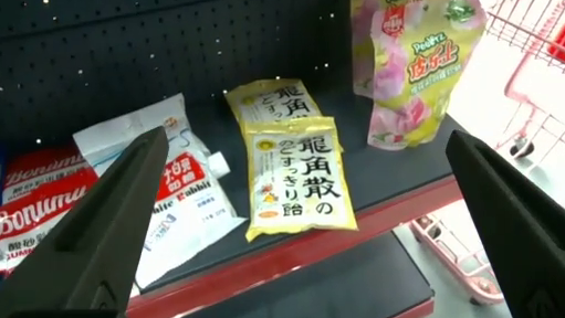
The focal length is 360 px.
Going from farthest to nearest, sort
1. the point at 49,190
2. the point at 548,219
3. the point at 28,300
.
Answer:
the point at 49,190 > the point at 548,219 > the point at 28,300

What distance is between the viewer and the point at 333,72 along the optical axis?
2.157 ft

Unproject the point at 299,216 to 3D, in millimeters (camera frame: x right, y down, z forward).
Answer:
(19, 69, 429)

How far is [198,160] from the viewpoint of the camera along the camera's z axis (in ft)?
1.512

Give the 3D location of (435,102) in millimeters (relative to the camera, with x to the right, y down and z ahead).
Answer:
(209, -78, 496)

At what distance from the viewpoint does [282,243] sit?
43.1 cm

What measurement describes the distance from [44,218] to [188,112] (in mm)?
256

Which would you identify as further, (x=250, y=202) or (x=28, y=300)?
(x=250, y=202)

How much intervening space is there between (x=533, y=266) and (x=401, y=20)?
412mm

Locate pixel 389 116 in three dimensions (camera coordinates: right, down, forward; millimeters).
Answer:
(147, -58, 496)

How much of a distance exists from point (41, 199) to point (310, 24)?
460 mm

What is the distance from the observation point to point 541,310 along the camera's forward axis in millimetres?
82

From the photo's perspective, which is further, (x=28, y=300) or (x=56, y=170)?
(x=56, y=170)

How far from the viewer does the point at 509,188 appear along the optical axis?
0.104 metres

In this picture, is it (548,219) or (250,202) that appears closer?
(548,219)

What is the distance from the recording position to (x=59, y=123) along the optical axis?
1.725 feet

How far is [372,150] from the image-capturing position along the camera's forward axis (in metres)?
0.534

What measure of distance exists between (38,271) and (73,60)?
0.498 metres

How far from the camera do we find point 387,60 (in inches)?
17.25

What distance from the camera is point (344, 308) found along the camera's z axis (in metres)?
0.778

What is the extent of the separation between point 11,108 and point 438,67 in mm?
574

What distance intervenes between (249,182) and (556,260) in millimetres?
411

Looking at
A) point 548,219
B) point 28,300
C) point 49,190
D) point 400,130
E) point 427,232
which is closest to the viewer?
point 28,300
